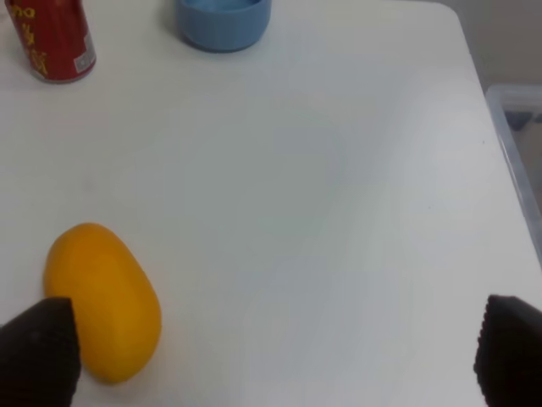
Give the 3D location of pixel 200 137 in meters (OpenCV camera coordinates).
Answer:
(-0.070, -0.064, 0.498)

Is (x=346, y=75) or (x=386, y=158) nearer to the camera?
(x=386, y=158)

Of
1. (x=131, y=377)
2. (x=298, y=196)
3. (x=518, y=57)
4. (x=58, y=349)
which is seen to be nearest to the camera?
(x=58, y=349)

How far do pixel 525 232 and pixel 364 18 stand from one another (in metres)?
0.324

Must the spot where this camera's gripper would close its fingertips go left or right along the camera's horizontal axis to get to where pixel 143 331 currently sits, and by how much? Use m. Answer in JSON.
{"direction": "left", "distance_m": 0.087}

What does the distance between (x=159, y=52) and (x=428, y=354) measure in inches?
16.08

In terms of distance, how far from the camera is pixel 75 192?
1.477 feet

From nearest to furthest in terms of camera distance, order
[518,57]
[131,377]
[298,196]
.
[131,377] < [298,196] < [518,57]

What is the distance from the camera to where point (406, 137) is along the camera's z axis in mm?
516

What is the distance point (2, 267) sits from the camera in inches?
15.92

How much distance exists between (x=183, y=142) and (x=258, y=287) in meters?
0.169

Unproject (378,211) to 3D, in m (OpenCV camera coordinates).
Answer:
(0.094, 0.007, 0.460)

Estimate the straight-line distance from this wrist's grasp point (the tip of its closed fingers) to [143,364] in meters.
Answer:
0.251

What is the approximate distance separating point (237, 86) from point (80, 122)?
16.0cm

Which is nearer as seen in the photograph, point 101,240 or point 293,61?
point 101,240

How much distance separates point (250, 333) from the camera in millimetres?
385

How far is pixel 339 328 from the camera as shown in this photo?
1.287 feet

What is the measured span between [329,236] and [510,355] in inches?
13.42

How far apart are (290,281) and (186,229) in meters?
0.099

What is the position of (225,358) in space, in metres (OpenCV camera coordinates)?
(-0.034, 0.111, 0.373)

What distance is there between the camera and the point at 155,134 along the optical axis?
49.6 cm

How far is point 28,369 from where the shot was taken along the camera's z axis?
88 millimetres

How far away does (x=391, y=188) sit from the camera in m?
0.476

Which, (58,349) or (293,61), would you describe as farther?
(293,61)

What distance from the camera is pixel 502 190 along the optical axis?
483mm

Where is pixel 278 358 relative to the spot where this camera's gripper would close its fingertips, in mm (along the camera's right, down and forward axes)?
(1, 82, 255)

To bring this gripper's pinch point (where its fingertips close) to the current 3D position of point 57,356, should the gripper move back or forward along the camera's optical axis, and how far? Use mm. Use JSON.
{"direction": "back", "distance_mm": 32}
